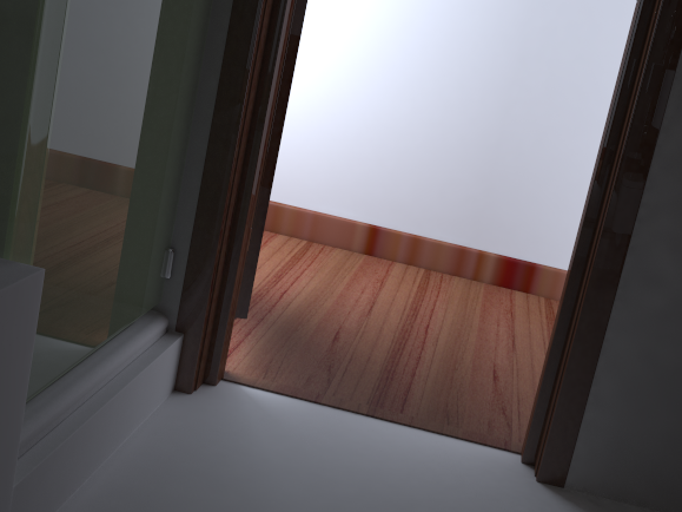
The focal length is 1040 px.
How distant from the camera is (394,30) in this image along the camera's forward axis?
11.7 feet

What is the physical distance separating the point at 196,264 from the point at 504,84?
5.66 feet

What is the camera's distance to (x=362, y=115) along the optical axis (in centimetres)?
366

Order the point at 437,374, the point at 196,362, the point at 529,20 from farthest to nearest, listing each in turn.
the point at 529,20 > the point at 437,374 > the point at 196,362

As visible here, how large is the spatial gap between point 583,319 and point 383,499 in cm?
53

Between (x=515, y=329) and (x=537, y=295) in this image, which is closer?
(x=515, y=329)

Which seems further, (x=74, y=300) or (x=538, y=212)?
(x=538, y=212)

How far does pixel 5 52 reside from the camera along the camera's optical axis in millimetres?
1376

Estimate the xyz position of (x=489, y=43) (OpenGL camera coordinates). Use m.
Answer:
(0.51, 0.73, -3.53)

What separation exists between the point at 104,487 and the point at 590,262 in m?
1.01

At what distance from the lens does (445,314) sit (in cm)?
321

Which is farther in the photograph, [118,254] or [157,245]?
[157,245]

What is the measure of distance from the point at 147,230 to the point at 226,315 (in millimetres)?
347

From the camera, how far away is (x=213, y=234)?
217 cm

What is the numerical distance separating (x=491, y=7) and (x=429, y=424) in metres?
1.72

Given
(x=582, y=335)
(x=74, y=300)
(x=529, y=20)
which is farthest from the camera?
(x=529, y=20)

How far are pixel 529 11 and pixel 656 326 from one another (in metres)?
1.73

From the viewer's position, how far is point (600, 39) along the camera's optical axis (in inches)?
136

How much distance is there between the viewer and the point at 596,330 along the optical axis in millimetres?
2073

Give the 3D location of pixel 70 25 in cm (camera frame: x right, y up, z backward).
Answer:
(-37, 32, -145)

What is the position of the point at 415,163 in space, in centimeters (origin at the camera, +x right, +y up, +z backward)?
(26, 33, -366)

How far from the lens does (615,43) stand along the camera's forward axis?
346 centimetres

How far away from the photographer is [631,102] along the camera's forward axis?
2.00 metres
